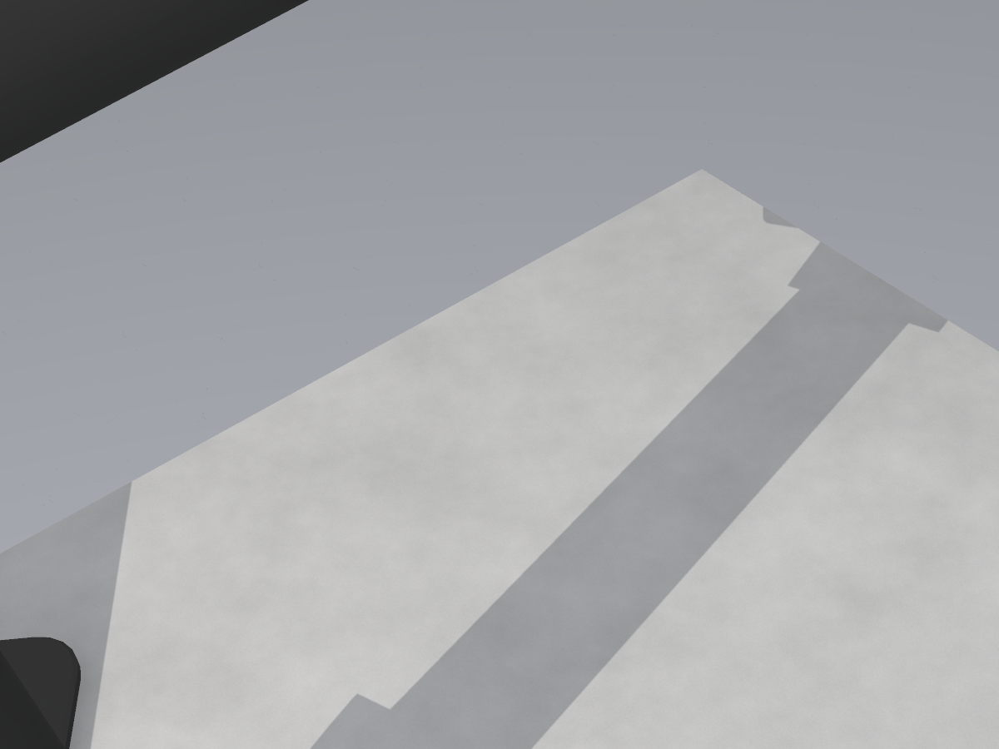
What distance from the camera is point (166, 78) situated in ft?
9.295

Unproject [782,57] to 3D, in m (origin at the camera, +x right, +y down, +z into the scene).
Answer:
(0.450, -0.505, 2.724)

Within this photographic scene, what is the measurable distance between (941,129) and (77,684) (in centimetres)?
196.7

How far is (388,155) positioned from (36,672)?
1.824 metres

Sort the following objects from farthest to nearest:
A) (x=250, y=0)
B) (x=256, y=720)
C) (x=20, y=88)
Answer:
(x=256, y=720) → (x=250, y=0) → (x=20, y=88)

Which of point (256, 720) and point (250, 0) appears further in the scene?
point (256, 720)

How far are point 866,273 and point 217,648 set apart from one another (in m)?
0.454

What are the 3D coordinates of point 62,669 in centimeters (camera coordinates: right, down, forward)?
(-21.8, 14.7, 85.6)

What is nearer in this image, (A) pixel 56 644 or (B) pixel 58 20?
(B) pixel 58 20

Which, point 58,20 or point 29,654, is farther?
point 29,654

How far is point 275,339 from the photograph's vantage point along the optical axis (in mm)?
2311

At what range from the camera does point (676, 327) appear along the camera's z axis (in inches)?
40.34

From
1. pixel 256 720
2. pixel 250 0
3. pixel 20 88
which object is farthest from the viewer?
pixel 256 720

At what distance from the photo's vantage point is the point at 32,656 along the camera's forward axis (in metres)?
0.864

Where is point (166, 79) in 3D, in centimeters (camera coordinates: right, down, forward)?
(-54.9, -48.7, 283.1)

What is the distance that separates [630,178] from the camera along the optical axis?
2516mm

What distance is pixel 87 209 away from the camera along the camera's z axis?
8.444 ft

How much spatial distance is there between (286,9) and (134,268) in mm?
2030

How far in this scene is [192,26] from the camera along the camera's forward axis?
0.442 meters

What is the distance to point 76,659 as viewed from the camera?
0.861 m

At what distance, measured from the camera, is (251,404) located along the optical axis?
2218 mm

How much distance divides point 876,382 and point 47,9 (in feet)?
2.166

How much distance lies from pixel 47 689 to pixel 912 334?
1.712ft
